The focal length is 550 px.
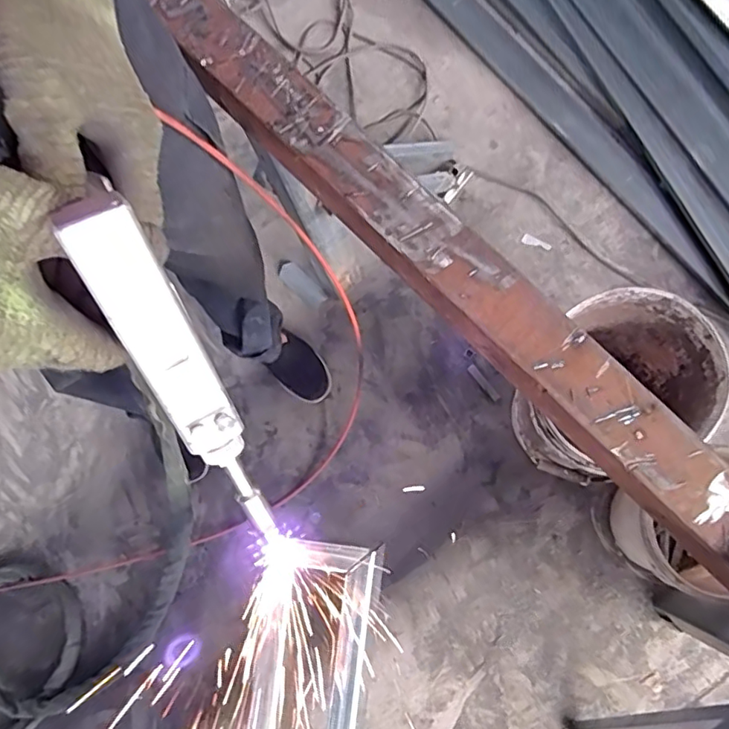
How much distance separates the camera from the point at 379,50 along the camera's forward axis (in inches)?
57.96

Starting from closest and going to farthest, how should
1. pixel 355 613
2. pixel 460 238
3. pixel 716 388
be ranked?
pixel 355 613 → pixel 460 238 → pixel 716 388

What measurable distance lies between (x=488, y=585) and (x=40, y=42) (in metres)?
1.122

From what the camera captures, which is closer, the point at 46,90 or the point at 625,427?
the point at 46,90

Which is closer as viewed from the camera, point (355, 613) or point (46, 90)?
point (46, 90)

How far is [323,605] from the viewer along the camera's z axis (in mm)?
376

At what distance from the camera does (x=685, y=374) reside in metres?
0.965

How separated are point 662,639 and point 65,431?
4.667ft

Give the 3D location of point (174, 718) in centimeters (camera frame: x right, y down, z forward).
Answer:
(-41.8, 79.1, 113.8)

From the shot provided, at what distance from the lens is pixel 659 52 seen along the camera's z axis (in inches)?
52.02

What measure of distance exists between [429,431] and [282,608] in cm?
88.0

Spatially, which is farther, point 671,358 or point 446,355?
point 446,355

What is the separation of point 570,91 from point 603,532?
1037 millimetres

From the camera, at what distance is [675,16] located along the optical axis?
4.307 feet

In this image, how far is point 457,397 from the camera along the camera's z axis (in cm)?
124.1

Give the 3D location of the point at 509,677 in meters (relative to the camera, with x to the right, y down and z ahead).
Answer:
(0.310, 0.667, 1.066)

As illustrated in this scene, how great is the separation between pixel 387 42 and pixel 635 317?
96.1 centimetres

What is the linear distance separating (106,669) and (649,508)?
118.3 centimetres

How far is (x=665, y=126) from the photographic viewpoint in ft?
4.210

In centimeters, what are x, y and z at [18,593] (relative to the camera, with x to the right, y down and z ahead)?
(-79.9, 54.4, 125.3)

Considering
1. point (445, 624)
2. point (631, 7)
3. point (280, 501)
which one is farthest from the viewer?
point (631, 7)

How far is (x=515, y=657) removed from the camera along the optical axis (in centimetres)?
107.5

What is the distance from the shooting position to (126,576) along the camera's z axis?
1.229m
